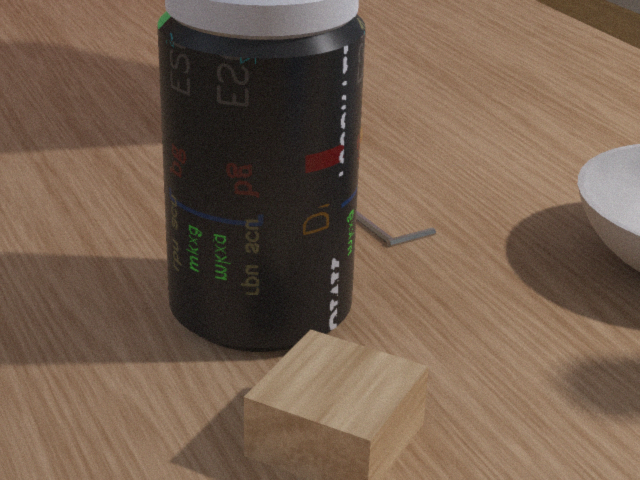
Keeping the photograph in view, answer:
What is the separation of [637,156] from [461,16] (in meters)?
0.333

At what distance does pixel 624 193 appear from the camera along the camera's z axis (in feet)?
1.849

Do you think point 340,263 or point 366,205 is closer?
point 340,263

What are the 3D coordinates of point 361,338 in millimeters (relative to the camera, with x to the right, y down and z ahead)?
(17, 41, 474)

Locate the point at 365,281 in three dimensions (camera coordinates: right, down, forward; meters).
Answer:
(0.021, 0.019, 0.515)

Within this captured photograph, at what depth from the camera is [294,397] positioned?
39.4 cm

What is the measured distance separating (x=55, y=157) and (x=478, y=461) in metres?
0.322

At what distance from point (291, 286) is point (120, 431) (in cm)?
8.6

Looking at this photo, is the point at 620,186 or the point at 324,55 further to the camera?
the point at 620,186

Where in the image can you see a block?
[335,410]

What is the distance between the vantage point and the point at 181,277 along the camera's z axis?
45.7cm

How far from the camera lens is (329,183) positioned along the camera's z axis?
0.432 metres

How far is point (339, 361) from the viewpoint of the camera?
0.414 meters

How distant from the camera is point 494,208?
0.584 meters

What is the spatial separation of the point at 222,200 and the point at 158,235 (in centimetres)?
13.0

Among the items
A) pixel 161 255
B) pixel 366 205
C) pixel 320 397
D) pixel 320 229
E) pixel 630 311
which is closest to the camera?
pixel 320 397

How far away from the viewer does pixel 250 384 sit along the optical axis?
0.443 metres

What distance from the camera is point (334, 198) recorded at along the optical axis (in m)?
0.438
